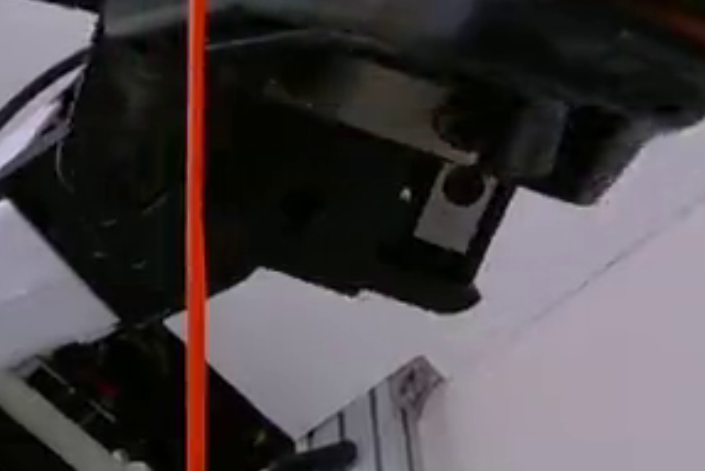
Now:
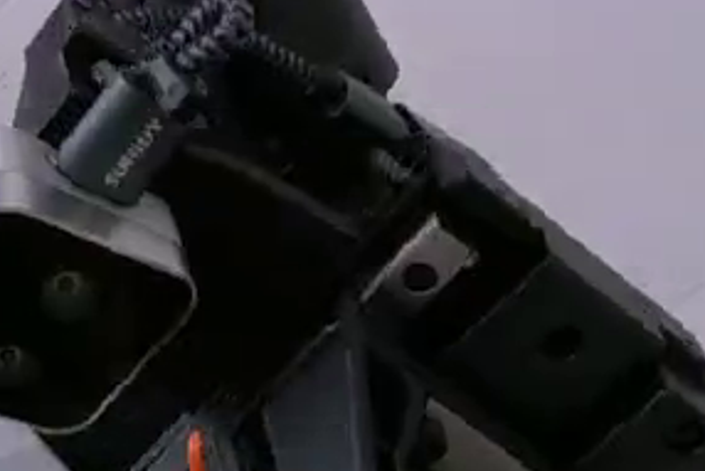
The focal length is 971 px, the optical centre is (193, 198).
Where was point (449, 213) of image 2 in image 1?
moved
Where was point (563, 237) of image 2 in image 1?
moved
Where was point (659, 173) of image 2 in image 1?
out of view
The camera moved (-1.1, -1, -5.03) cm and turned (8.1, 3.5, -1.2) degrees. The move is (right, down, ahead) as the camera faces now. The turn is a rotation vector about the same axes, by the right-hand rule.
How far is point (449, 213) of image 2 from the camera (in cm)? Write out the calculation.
Match in image 1: it moved, so can't triangulate
Depth ≈ 16.2 cm
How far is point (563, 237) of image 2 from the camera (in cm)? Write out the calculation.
Match in image 1: it moved, so can't triangulate
Depth ≈ 16.4 cm
